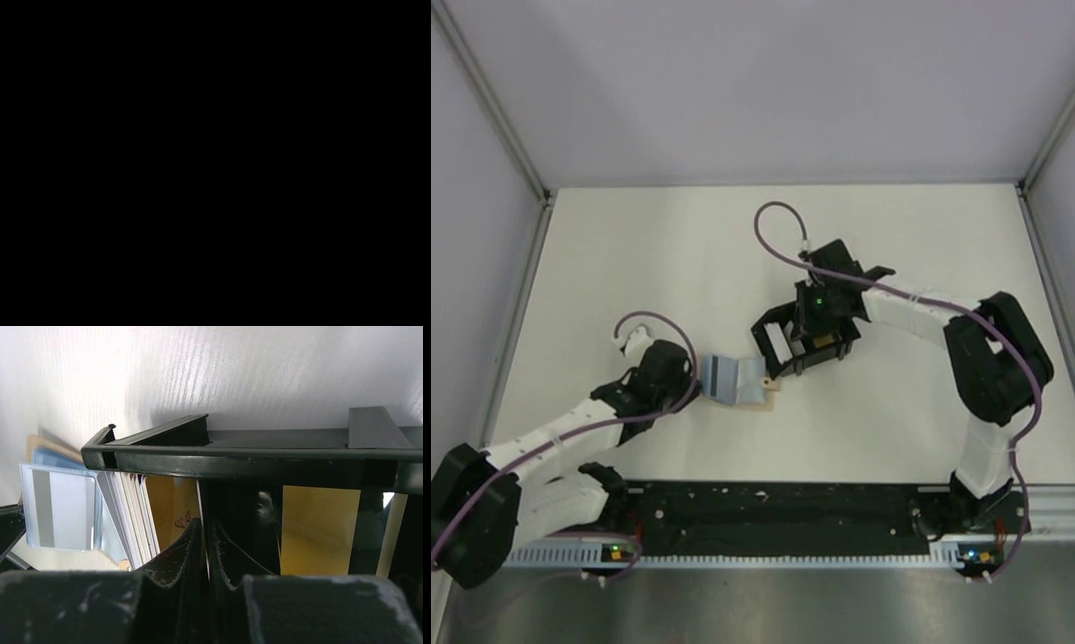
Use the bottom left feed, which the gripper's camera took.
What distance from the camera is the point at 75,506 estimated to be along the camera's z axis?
0.230m

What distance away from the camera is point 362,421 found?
3.61 inches

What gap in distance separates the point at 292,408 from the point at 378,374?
0.040m

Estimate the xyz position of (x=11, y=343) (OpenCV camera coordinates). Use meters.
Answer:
(-0.166, -0.119, 0.213)

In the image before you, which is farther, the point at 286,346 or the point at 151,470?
the point at 286,346

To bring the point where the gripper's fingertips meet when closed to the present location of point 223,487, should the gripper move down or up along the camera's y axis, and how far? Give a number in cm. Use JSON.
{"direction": "up", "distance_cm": 2.0}

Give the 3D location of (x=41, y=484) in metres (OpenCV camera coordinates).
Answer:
(-0.144, -0.002, 0.217)

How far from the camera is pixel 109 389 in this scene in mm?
187

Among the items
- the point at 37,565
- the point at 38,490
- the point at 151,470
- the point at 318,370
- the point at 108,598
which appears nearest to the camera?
the point at 108,598

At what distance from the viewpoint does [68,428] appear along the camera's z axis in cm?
22.4

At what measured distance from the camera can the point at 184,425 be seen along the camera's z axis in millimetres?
130

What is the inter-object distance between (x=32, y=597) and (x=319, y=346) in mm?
140

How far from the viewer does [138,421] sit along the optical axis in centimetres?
18.6

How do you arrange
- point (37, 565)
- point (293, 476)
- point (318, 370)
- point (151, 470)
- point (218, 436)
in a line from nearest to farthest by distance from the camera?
point (293, 476)
point (151, 470)
point (318, 370)
point (218, 436)
point (37, 565)

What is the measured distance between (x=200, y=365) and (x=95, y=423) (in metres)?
0.106

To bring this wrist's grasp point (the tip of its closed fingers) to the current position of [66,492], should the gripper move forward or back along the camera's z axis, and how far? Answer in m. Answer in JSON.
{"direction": "forward", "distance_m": 0.074}

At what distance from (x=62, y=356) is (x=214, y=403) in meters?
0.130

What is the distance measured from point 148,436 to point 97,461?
0.075 feet

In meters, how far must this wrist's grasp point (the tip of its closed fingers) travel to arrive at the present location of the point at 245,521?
0.025

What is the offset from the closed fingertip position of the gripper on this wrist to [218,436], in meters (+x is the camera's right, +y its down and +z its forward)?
(0.008, -0.049, 0.001)

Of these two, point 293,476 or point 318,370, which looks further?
point 318,370

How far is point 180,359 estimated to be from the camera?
6.05 inches

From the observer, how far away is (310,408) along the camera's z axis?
0.133m

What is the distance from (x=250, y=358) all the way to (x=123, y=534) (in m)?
0.120

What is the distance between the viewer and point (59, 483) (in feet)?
0.715

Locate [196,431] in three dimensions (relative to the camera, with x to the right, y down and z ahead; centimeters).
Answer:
(-0.8, -3.1, 14.3)

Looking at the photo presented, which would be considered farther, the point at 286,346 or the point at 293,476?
the point at 286,346
